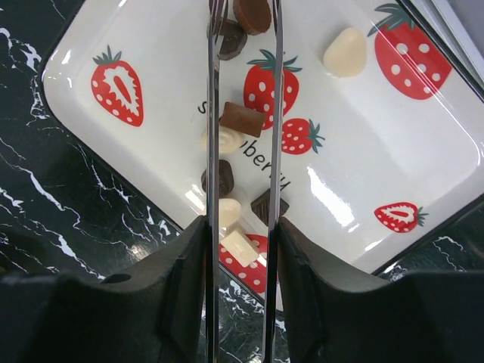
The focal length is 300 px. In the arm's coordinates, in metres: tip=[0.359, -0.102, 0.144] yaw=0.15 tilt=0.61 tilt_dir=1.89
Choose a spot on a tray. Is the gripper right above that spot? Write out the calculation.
Tray: pixel (423, 144)
Where the gripper would land: (259, 167)
Gap right in the picture ≈ 0.140 m
Gap up in the picture ≈ 0.022 m
Picture right, in the arm's axes = (cos(yaw), sin(yaw)) = (cos(0.15), sin(0.15)) = (0.989, 0.149)
Picture up, in the arm's axes = (-sin(yaw), cos(yaw)) = (-0.149, 0.989)
Move = gap right × picture right + gap up × picture up = 0.140 × (0.989, 0.149) + 0.022 × (-0.149, 0.989) = (0.135, 0.043) m
Goal = tip + move = (0.359, -0.102) + (0.135, 0.043) = (0.494, -0.059) m
Distance to move = √(0.135² + 0.043²) = 0.142 m
Lined up (within 0.02 m)? 0.142 ≥ 0.02, so no
